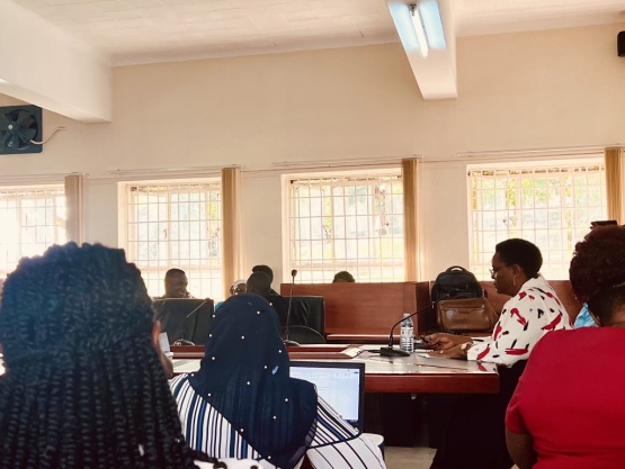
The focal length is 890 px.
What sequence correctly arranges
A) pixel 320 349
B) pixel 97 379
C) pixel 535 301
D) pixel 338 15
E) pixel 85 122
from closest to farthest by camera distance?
pixel 97 379, pixel 535 301, pixel 320 349, pixel 338 15, pixel 85 122

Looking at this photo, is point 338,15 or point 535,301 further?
point 338,15

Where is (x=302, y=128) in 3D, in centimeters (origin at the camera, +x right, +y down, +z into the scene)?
(-11, -111, 934)

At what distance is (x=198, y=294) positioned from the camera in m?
9.90

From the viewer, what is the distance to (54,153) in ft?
32.2

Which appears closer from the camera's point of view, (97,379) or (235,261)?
(97,379)

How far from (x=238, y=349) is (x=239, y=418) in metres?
0.18

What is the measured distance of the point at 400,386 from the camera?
3.98m

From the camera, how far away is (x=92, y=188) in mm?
9743

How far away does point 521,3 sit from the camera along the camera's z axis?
26.7 feet

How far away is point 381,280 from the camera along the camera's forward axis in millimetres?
9635

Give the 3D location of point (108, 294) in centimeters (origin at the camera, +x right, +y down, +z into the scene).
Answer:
(-25, 7, 109)

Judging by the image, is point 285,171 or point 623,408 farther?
point 285,171

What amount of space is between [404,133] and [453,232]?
1.10 meters

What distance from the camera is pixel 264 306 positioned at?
2.40 metres

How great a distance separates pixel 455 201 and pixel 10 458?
8285 mm

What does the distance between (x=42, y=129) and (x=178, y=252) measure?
208 cm

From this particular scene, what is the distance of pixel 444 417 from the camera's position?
5496 mm

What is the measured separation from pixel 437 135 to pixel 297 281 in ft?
7.02

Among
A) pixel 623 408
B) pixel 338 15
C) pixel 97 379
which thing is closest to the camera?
pixel 97 379

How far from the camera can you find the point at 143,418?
1.06 meters

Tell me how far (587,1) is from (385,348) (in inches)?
191

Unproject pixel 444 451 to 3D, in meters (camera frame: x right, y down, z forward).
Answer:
(0.58, 0.97, 4.11)
